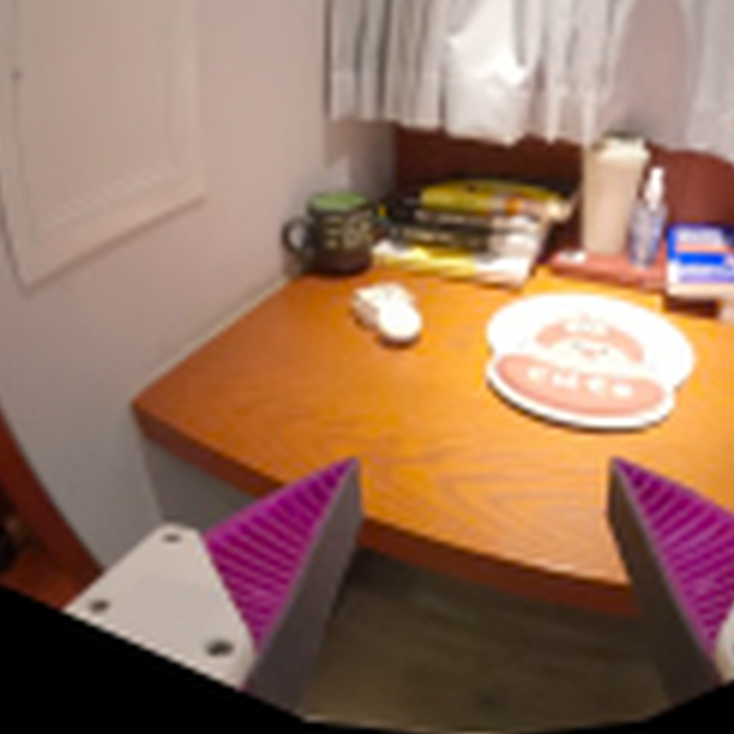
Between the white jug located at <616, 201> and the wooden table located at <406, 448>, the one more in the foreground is the wooden table.
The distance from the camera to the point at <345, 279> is 0.699 m.
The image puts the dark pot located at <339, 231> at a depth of 0.656 m.
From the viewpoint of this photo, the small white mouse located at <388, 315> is 0.560 m away.
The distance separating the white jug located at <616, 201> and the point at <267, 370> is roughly 0.483 m.
